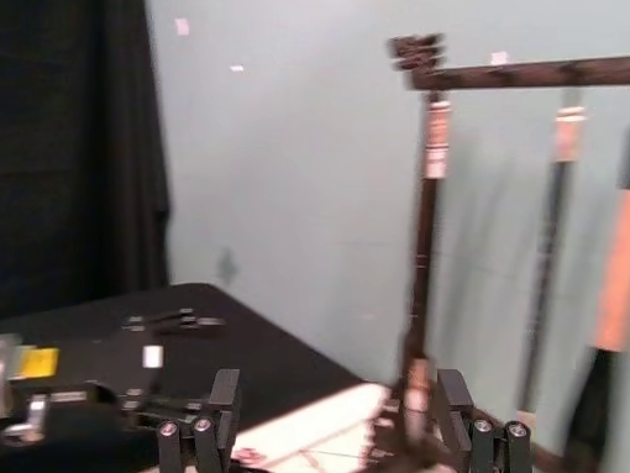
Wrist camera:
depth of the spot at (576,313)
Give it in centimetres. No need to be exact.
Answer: The spot at (576,313) sits about 39 centimetres away.
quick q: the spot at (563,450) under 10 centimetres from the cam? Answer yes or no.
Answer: no
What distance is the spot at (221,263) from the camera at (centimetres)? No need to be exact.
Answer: That's 87 centimetres.
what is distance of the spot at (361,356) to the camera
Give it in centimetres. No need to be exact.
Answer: I'd estimate 60 centimetres.
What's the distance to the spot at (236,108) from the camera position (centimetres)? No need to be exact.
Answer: It's roughly 76 centimetres from the lens.
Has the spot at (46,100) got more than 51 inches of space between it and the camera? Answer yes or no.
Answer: no
